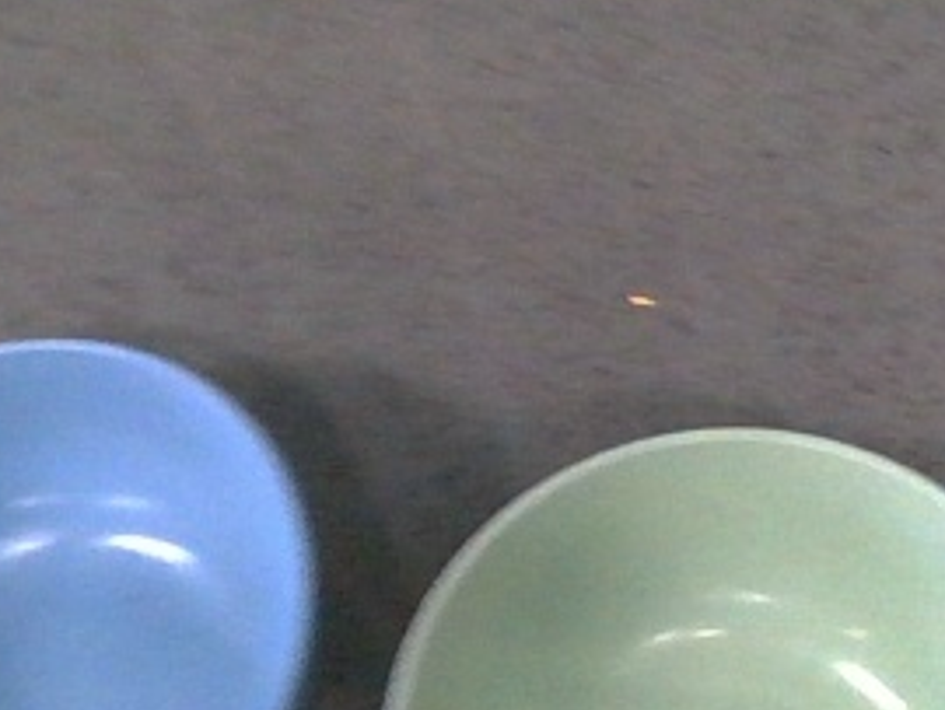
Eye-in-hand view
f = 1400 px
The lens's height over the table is 31.4 centimeters.
